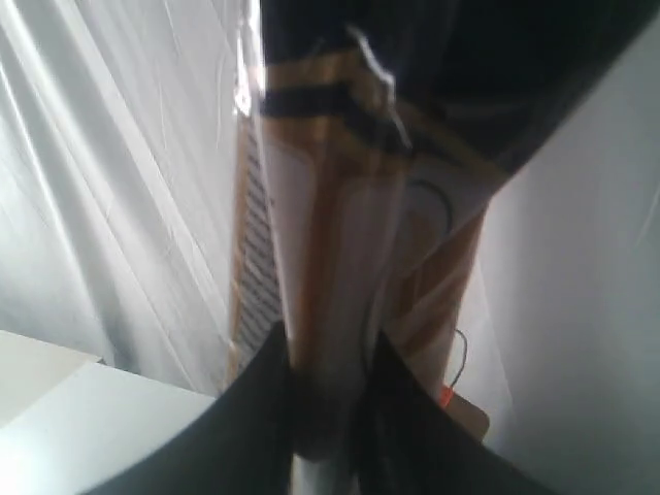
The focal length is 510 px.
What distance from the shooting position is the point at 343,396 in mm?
102

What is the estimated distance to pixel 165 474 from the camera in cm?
6.1

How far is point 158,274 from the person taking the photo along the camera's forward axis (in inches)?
41.32

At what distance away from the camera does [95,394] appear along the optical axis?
1105 millimetres

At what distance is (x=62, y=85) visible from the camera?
0.911 m

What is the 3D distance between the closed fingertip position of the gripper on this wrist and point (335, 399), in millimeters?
19

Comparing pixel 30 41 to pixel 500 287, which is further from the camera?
pixel 30 41

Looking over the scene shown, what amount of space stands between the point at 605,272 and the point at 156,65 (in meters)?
0.650

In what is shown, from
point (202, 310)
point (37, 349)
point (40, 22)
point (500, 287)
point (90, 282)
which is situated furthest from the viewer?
point (37, 349)

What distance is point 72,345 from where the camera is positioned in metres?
1.483

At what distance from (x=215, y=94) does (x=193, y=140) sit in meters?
0.104

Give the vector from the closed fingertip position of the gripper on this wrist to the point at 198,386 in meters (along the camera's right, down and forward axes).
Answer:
(-0.300, 0.340, 1.060)

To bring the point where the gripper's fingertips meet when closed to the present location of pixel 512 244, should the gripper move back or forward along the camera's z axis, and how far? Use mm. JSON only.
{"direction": "forward", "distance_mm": 433}

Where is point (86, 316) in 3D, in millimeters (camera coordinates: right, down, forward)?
(-634, 238, 1339)

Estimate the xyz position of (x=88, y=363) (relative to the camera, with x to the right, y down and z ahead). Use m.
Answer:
(-0.585, 0.337, 1.247)

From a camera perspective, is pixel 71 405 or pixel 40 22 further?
pixel 71 405

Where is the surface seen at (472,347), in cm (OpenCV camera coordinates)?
(18.5, 15.7, 65.5)

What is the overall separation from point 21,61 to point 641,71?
1.001 m

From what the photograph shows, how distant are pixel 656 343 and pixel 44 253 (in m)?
1.305

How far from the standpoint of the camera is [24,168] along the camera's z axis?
1.140 meters

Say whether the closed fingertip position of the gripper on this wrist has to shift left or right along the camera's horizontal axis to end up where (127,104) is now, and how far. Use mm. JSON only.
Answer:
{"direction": "left", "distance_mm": 328}

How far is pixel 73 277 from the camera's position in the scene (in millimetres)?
1272

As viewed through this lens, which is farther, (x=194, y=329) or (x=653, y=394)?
(x=194, y=329)

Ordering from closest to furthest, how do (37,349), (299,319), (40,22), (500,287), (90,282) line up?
(299,319), (500,287), (40,22), (90,282), (37,349)

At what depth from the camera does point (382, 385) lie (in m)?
0.089

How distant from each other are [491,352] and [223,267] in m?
0.489

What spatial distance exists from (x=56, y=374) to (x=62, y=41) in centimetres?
80.7
